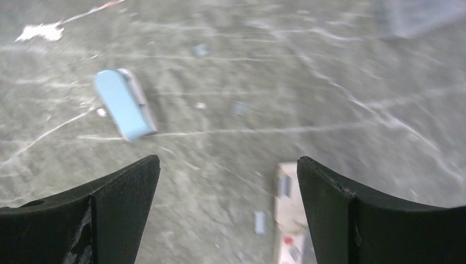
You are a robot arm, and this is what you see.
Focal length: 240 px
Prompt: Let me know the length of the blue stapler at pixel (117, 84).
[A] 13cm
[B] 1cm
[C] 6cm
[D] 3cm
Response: [C] 6cm

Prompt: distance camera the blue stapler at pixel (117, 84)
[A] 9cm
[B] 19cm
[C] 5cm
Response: [B] 19cm

